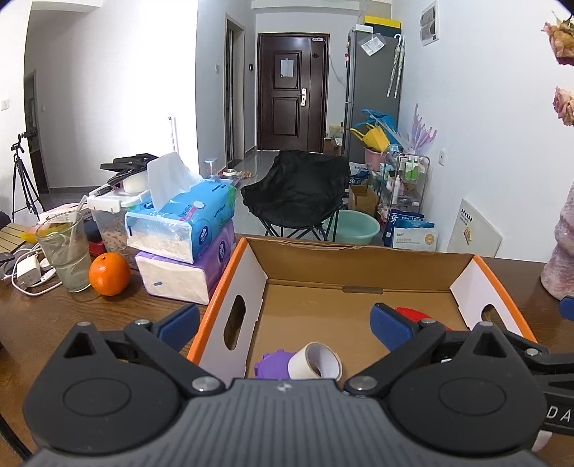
Q: how far away is the point at (428, 37) from the camera in this shot
Round it. Tell me briefly.
A: 1.4 m.
Q: how far away is the brown door at (292, 89) from the camera in this shot
Round it. Tell me briefly.
A: 3.9 m.
Q: how far away is the black folding chair at (297, 194) from the camera in this shot
Round it. Tell me briefly.
A: 1.6 m.
Q: how far away is the point at (368, 34) from the camera in this shot
Round it. Tell me briefly.
A: 2.0 m.
Q: how far away is the point at (63, 301) from the camera in this shot
Round it. Tell me briefly.
A: 0.3 m.
Q: how far away is the point at (151, 72) from the camera in this shot
Round it. Tell me briefly.
A: 2.0 m.
Q: What's the camera depth reading for the point at (409, 185)? Round it. Tell me briefly.
A: Maybe 1.7 m.
Q: How far away does the point at (316, 142) sit from the point where this was shot? Round it. Tell me briefly.
A: About 4.3 m.
